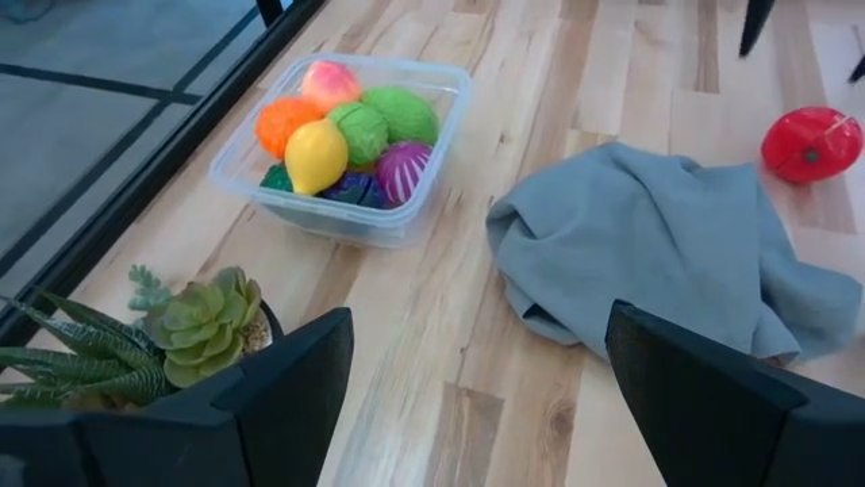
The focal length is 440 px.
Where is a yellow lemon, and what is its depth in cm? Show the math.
Position in the image: (316, 148)
Opposite edges: (305, 123), (327, 188)
Apparent span = √((327 - 305)² + (188 - 123)²) = 69 px
Real span ≈ 4.7 cm
Depth = focal length · real span / apparent span = 440 · 4.7 / 69 = 30.0 cm
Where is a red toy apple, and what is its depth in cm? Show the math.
Position in the image: (812, 142)
Opposite edges: (802, 108), (822, 178)
Apparent span = √((822 - 802)² + (178 - 108)²) = 73 px
Real span ≈ 5.6 cm
Depth = focal length · real span / apparent span = 440 · 5.6 / 73 = 33.8 cm
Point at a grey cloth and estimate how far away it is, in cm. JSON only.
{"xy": [644, 229], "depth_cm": 28.6}
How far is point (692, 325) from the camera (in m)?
0.257
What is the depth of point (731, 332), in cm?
24.6
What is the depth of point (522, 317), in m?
0.285
